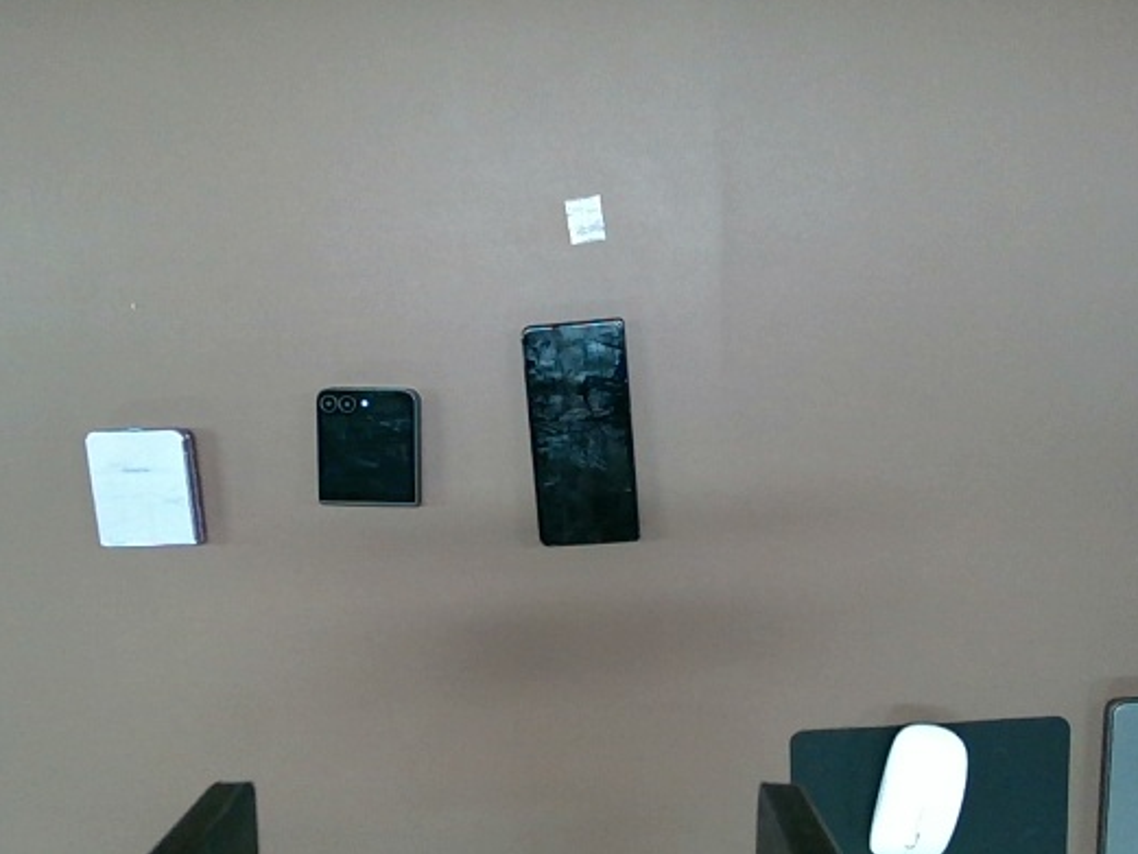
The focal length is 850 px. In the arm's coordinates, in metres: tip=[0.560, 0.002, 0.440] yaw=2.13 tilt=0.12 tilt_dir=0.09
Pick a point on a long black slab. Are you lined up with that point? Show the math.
Long black slab: at (582, 433)
Going straight down, the gripper lands at: (582, 447)
Offset right in the picture ≈ 0.000 m
Offset up in the picture ≈ 0.009 m
Picture right, in the arm's axes = (cos(yaw), sin(yaw)) = (cos(2.13), sin(2.13)) = (-0.531, 0.848)
Picture up, in the arm's axes = (-sin(yaw), cos(yaw)) = (-0.848, -0.531)
Move = offset right × picture right + offset up × picture up = 0.000 × (-0.531, 0.848) + 0.009 × (-0.848, -0.531) = (-0.008, -0.005) m
Goal = tip + move = (0.560, 0.002) + (-0.008, -0.005) = (0.552, -0.003) m
Length of the move = √((-0.008)² + (-0.005)²) = 0.009 m
Lined up (within 0.02 m)? 0.009 < 0.02, so yes
